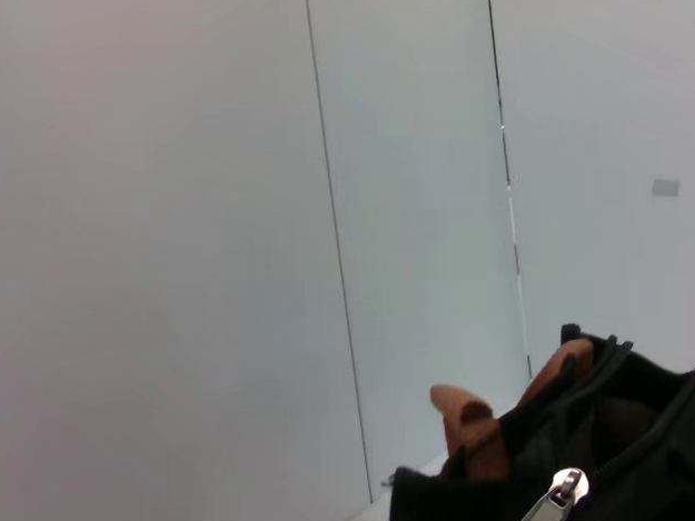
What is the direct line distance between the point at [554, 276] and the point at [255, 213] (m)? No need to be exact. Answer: 0.50
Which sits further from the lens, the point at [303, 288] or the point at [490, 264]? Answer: point at [490, 264]
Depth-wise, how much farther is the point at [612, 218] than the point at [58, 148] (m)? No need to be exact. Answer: 0.44
